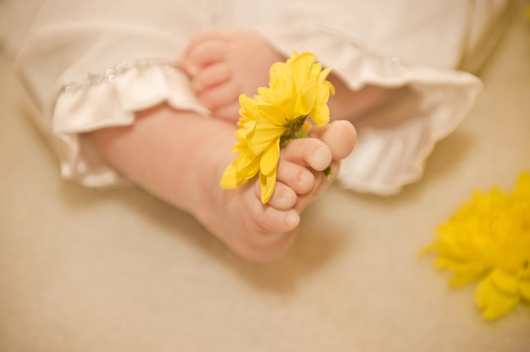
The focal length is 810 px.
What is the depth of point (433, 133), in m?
0.441
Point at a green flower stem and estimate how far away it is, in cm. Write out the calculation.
Location: (300, 134)
Opposite edges: (289, 124), (330, 178)
Size in the image = √((330 - 289)² + (178 - 124)²) = 68 px
True size ≈ 2.7 cm
Distance from the camera = focal length × true size / size in the image = 810 × 2.7 / 68 = 32.2 cm
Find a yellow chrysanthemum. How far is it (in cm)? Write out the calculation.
Location: (277, 119)
Opposite edges: (228, 189), (316, 58)
Size in the image = √((316 - 228)² + (189 - 58)²) = 158 px
True size ≈ 6.0 cm
Distance from the camera = focal length × true size / size in the image = 810 × 6.0 / 158 = 30.8 cm
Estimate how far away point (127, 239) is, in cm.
43.2
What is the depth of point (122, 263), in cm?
42.1
